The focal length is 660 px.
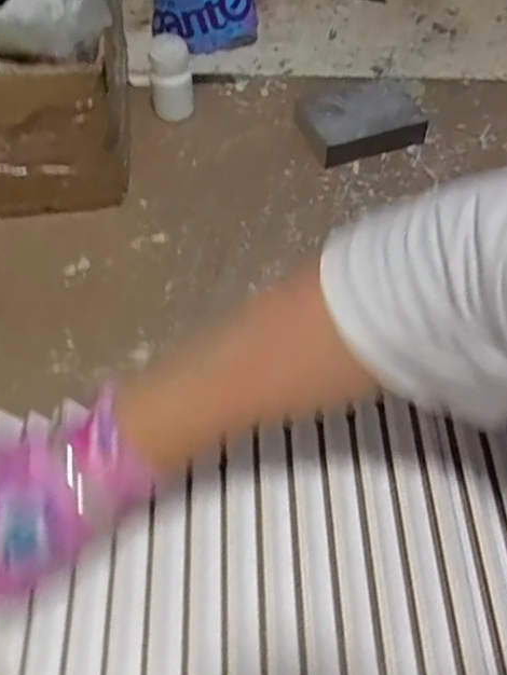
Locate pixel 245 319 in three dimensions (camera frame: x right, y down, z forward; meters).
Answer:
(-0.005, -0.013, 0.504)

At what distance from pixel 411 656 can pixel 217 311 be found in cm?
27.4

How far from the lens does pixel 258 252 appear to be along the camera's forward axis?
0.531 metres

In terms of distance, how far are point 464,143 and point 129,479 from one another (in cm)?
45.3

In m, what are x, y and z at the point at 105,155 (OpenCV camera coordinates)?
(-0.116, -0.143, 0.531)

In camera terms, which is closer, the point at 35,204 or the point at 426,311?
the point at 426,311

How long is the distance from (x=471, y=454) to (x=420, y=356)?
11.9 centimetres

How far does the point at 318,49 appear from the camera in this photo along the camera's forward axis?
2.434ft

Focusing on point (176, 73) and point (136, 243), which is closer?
point (136, 243)

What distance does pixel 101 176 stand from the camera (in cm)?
54.3

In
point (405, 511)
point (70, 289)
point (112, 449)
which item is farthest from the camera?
point (70, 289)

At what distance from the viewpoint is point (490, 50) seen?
690 mm

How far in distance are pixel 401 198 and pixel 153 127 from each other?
0.780ft

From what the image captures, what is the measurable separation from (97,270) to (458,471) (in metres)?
0.309

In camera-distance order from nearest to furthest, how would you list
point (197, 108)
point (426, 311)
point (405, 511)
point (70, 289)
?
1. point (426, 311)
2. point (405, 511)
3. point (70, 289)
4. point (197, 108)

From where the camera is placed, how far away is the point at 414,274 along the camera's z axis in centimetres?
29.0

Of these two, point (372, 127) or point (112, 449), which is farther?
point (372, 127)

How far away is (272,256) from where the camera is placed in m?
0.531

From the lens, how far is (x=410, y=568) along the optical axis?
1.197 ft

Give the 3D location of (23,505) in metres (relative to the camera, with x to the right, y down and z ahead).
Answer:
(-0.109, 0.080, 0.316)

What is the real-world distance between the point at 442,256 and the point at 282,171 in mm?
333

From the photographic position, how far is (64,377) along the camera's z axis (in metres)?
0.471

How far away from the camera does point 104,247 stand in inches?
21.13
